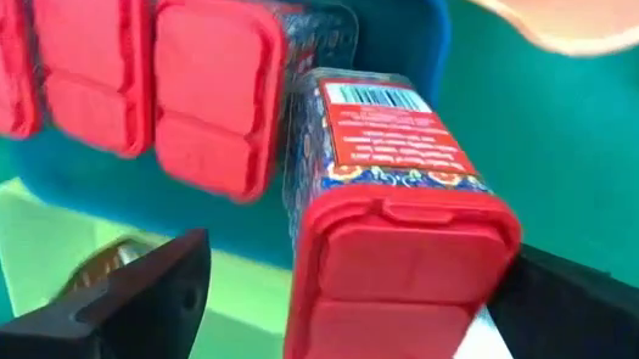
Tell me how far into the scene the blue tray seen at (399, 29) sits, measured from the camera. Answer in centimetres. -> 17.9 centimetres
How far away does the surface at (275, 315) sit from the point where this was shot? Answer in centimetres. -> 29.0 centimetres
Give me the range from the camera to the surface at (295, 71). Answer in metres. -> 0.132 metres
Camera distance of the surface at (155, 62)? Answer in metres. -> 0.126 metres
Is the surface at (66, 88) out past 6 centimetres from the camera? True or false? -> true
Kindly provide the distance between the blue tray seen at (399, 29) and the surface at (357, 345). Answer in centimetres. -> 13.9 centimetres
